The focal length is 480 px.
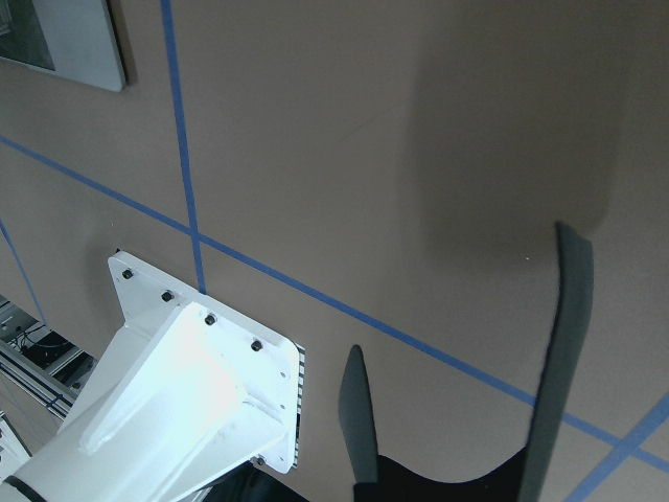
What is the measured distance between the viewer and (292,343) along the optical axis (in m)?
0.477

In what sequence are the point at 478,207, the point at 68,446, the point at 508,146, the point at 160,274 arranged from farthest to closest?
1. the point at 160,274
2. the point at 68,446
3. the point at 478,207
4. the point at 508,146

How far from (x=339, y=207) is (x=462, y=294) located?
0.351 ft

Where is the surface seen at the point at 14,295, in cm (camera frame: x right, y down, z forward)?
(-56.6, 8.1, 84.8)

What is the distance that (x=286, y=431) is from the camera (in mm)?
555

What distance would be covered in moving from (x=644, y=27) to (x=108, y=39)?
355mm

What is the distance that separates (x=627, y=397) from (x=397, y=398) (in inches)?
7.37

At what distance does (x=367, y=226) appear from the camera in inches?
13.65

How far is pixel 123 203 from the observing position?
1.640 feet

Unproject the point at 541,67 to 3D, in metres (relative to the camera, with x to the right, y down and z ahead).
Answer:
(0.101, -0.089, 0.235)

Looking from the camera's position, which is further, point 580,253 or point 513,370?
point 513,370

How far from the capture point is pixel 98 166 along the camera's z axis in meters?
0.489

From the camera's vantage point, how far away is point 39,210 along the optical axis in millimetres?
616

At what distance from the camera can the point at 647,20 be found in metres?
0.204

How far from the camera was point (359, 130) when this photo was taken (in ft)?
1.007

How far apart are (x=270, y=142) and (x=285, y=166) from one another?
0.067ft

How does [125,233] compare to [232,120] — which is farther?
[125,233]

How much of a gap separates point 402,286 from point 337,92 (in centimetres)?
14.8

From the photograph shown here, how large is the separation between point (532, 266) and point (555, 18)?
0.460 ft

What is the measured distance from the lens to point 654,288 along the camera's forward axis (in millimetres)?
265

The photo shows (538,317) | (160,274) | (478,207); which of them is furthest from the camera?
(160,274)

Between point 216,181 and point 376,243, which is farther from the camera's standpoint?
point 216,181

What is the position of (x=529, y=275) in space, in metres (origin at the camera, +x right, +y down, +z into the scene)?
(0.121, 0.016, 0.301)
